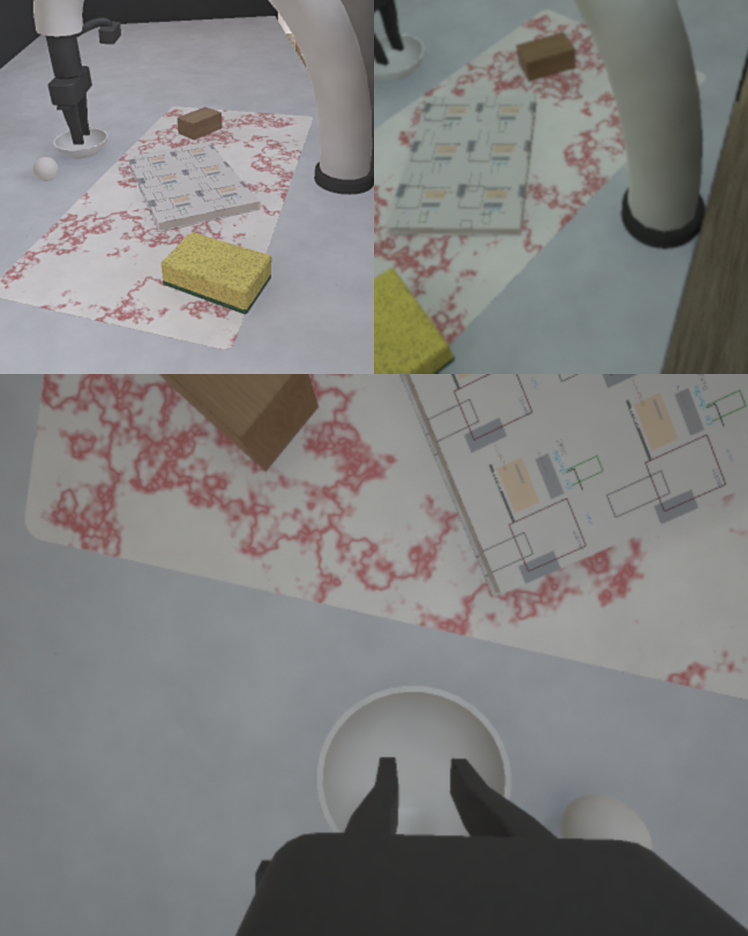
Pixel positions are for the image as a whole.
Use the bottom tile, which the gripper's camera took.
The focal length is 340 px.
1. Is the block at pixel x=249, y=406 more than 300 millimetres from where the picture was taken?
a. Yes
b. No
b
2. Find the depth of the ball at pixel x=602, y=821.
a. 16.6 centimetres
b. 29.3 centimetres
a
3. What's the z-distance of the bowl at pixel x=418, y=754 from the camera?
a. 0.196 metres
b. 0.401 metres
a
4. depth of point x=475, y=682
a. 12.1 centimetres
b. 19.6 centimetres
b
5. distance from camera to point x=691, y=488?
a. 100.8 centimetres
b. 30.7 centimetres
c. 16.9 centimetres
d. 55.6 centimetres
c
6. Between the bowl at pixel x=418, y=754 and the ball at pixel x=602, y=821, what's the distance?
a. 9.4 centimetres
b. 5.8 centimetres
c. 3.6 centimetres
a
